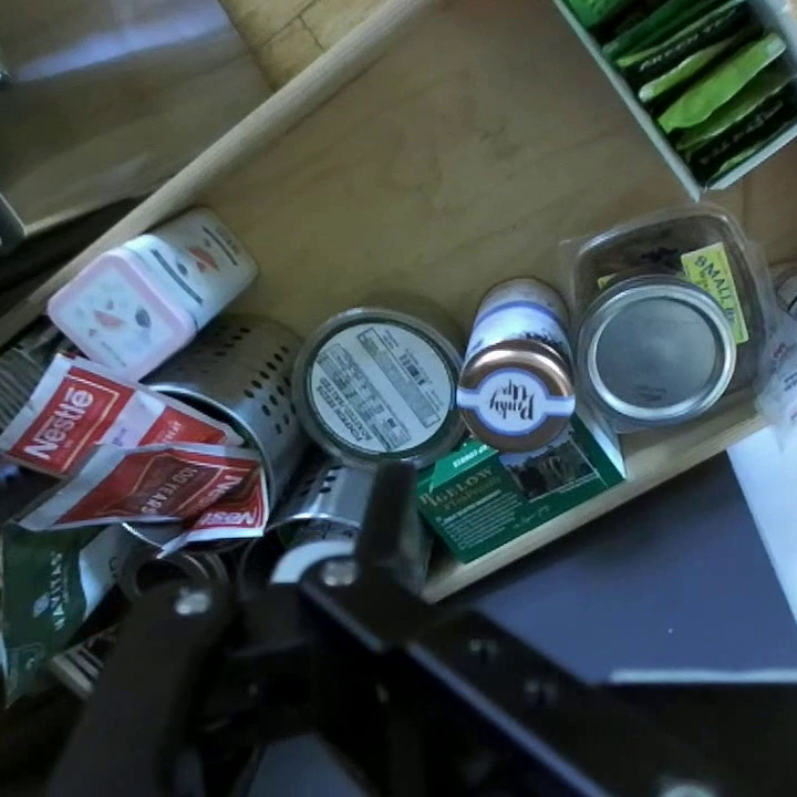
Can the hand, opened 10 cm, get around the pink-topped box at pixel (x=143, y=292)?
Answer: yep
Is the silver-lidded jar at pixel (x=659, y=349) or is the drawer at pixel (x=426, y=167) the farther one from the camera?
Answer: Comparing the drawer at pixel (x=426, y=167) and the silver-lidded jar at pixel (x=659, y=349), the more distant object is the drawer.
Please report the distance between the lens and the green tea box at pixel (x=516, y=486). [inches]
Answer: The distance between the lens and the green tea box at pixel (x=516, y=486) is 21.0 in.
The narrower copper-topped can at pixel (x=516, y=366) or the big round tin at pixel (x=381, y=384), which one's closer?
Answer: Comparing how far the big round tin at pixel (x=381, y=384) and the narrower copper-topped can at pixel (x=516, y=366) are from the camera, the nearer is the narrower copper-topped can.
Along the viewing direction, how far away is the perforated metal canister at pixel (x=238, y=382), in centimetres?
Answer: The perforated metal canister at pixel (x=238, y=382) sits 49.9 cm from the camera.
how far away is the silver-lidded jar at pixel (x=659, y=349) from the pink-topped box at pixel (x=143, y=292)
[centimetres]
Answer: The actual distance between the pink-topped box at pixel (x=143, y=292) and the silver-lidded jar at pixel (x=659, y=349) is close to 28.8 cm.
